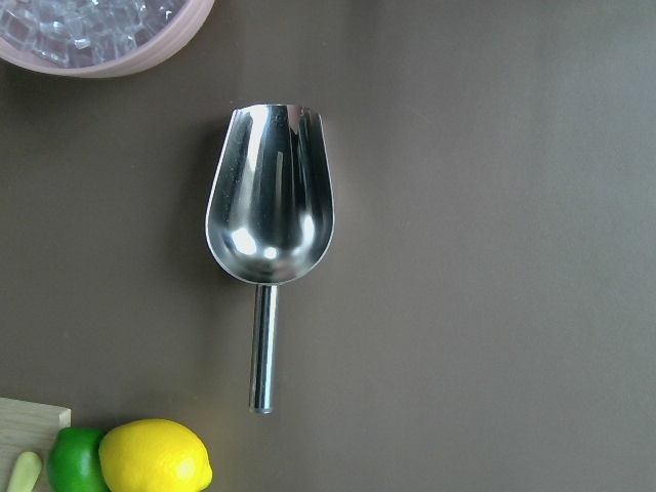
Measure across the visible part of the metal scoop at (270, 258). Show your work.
Physical span ≈ 23.7 cm
Endpoints: (270, 105), (270, 412)
Span in the image = 412 − 105 = 307 px
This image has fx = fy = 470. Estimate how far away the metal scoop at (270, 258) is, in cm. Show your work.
Distance from the camera = focal length × physical span ÷ span in the image = 470 × 23.7 ÷ 307 = 36.3 cm
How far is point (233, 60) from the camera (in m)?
0.390
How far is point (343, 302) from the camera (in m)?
0.398
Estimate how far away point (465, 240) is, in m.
0.388
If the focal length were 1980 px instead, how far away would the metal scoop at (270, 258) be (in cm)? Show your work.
Distance from the camera = focal length × physical span ÷ span in the image = 1980 × 23.7 ÷ 307 = 152.9 cm
